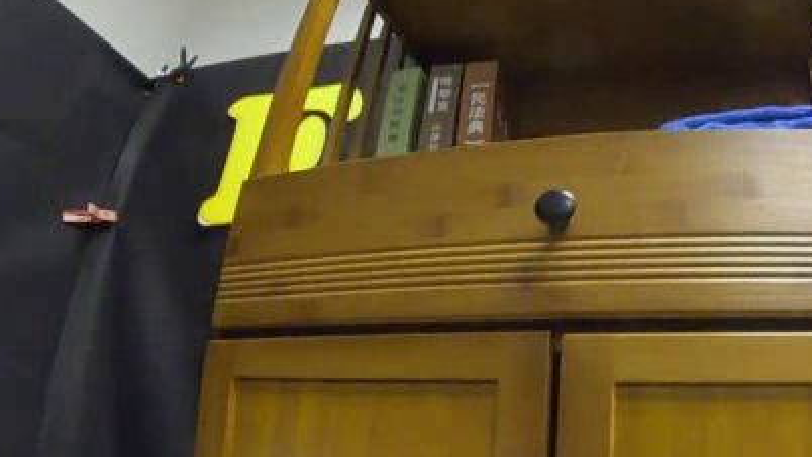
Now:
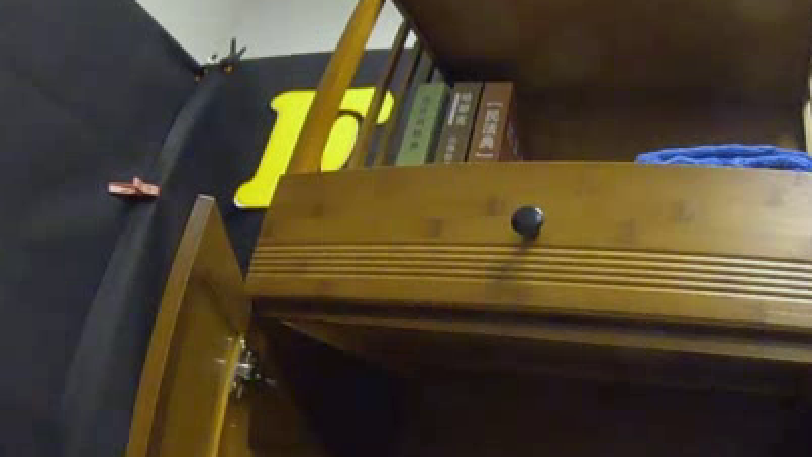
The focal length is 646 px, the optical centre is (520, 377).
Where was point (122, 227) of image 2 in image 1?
[81, 259]
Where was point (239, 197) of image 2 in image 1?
[202, 215]
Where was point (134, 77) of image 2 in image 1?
[78, 96]
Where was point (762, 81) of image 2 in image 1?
[769, 43]
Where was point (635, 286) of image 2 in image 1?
[696, 278]
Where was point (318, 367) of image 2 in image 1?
hidden
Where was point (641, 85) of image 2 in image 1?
[633, 57]
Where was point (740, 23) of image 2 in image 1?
out of view
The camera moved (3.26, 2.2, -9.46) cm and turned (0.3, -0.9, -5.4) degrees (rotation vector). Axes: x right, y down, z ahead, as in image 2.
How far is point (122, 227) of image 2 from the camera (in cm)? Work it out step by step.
Same point in image 1: (81, 259)
Lens distortion: too large to triangulate
Depth by eye: about 104.7 cm
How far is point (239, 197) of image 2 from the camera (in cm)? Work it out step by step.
Same point in image 1: (202, 215)
Lens distortion: too large to triangulate
Depth by eye: about 107.3 cm
